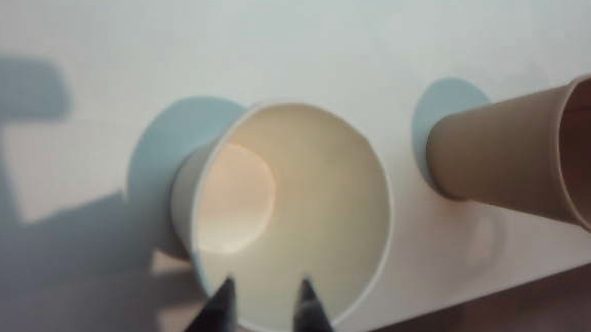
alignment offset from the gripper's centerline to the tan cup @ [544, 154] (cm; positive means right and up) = (+10.8, -3.3)
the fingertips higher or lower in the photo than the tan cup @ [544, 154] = lower
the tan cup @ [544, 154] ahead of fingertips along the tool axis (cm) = 10.2
